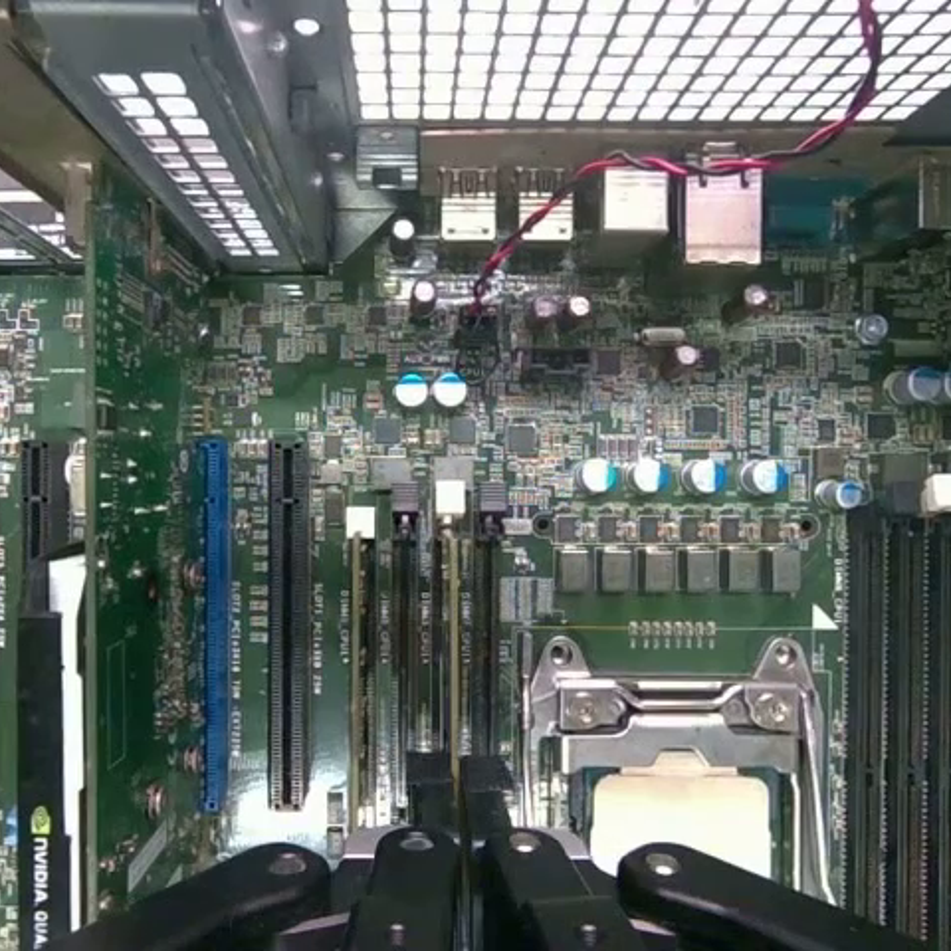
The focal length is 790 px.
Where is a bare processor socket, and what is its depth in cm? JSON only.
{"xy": [684, 745], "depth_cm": 19.0}
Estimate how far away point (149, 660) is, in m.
0.150
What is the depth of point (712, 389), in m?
0.196
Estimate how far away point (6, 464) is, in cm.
19.9
